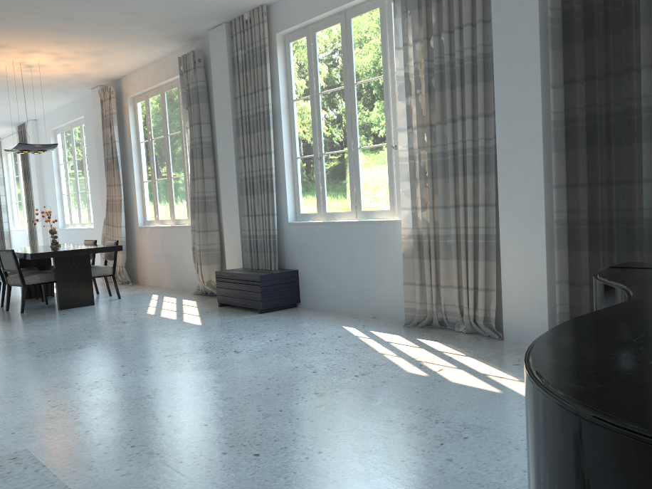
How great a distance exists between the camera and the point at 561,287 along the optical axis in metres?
4.37

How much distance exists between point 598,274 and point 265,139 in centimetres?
527

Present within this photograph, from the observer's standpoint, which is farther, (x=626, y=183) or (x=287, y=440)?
(x=626, y=183)

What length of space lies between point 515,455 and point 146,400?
2.17 metres

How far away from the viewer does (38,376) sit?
4465 millimetres

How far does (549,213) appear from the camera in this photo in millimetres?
4385

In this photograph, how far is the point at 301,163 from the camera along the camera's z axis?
6764 mm

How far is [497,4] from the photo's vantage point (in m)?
4.50

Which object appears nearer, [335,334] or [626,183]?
[626,183]

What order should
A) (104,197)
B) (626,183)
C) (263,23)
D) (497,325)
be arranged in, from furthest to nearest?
1. (104,197)
2. (263,23)
3. (497,325)
4. (626,183)

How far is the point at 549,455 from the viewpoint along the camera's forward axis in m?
0.88

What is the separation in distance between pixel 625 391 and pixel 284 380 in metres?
3.29

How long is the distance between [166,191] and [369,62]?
4.49 metres

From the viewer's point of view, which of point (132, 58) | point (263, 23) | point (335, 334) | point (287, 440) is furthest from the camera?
point (132, 58)

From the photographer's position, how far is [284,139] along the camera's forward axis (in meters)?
6.82

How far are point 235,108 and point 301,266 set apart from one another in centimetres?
203

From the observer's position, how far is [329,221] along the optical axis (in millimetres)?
6324

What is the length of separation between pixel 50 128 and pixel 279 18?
7.93 meters

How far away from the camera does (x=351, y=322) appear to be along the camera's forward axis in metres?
5.76

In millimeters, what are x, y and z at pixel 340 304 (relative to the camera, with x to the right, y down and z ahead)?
(146, 599, 6306)

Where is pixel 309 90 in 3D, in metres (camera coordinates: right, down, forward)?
(-0.16, -1.59, 6.54)

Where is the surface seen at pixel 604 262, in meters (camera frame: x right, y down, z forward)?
(1.83, 0.12, 4.13)

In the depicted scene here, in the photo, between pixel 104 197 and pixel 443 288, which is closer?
pixel 443 288
